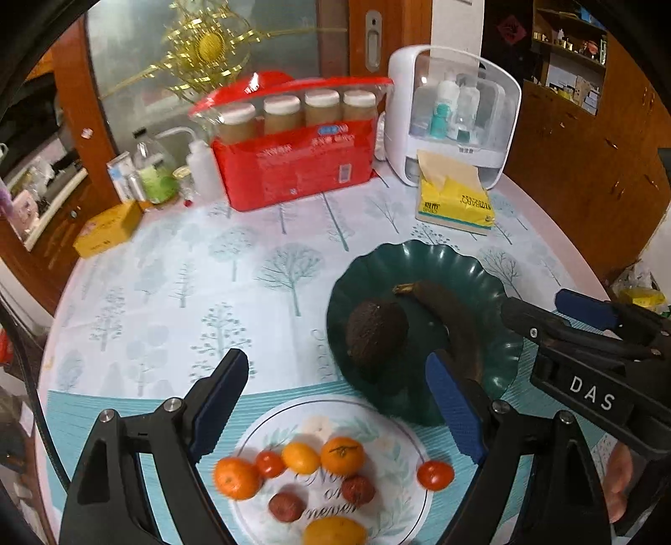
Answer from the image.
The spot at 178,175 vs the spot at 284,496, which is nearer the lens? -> It looks like the spot at 284,496 is nearer.
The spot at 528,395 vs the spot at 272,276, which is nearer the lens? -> It looks like the spot at 528,395 is nearer.
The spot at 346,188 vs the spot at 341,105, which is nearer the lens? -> It looks like the spot at 341,105 is nearer.
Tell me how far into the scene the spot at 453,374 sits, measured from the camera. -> That's 8.9 centimeters.
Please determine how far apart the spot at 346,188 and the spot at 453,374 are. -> 44.7 centimeters
